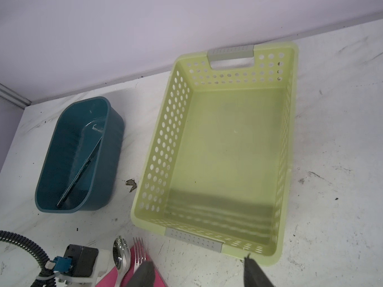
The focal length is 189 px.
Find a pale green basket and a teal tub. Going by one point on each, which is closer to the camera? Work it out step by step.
Pale green basket: pixel (163, 138), depth ≈ 33.5 cm
Teal tub: pixel (47, 179), depth ≈ 42.6 cm
Compare the depths: 33.5 < 42.6
Closer: pale green basket
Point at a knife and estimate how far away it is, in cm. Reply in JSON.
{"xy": [82, 171], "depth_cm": 45.1}
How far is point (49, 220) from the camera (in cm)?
45.6
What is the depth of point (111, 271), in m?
0.356
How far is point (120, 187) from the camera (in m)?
0.413
